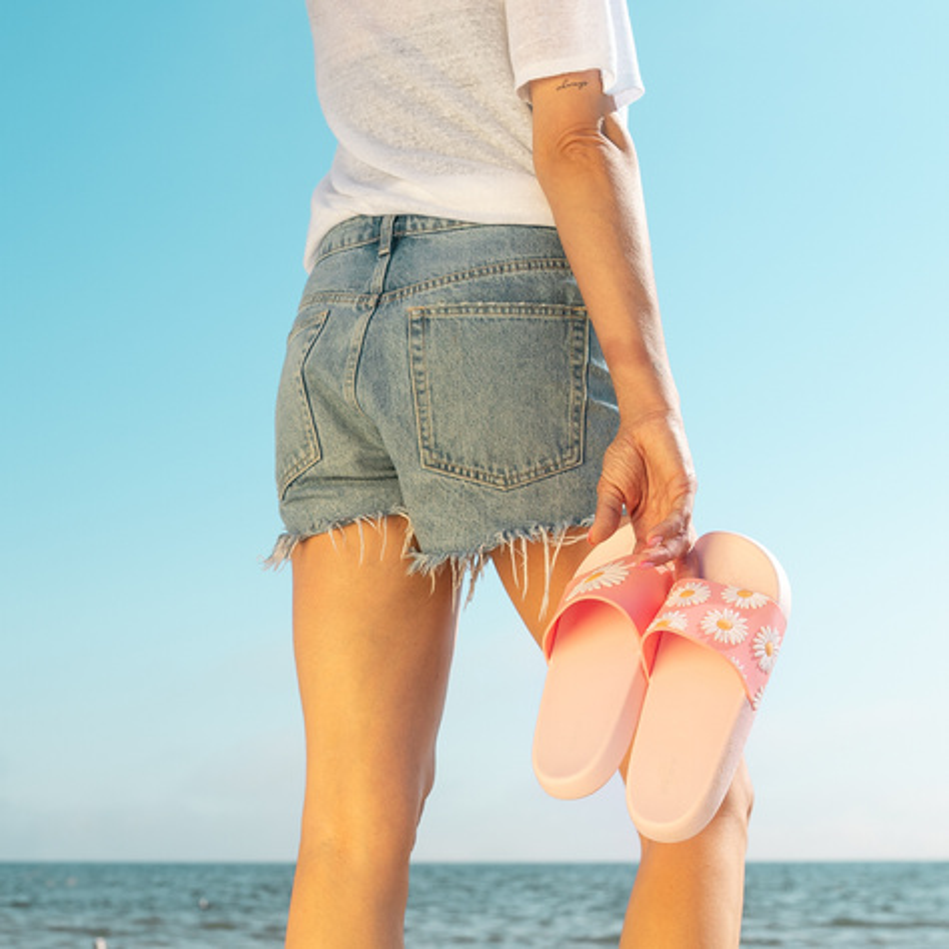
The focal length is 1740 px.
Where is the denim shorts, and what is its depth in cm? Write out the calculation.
Pixel: (443, 391)
Endpoints: (431, 219), (455, 587)
Apparent size = √((455 - 431)² + (587 - 219)²) = 369 px
Physical size ≈ 33.4 cm
Distance from the camera = focal length · physical size / apparent size = 1740 · 33.4 / 369 = 157.5 cm
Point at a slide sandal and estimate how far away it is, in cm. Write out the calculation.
Pixel: (703, 683)
Endpoints: (659, 839), (747, 539)
Apparent size = √((747 - 659)² + (839 - 539)²) = 313 px
Physical size ≈ 25.7 cm
Distance from the camera = focal length · physical size / apparent size = 1740 · 25.7 / 313 = 142.9 cm
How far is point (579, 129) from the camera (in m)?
1.569
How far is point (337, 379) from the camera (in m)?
1.619
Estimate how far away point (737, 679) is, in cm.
142.7
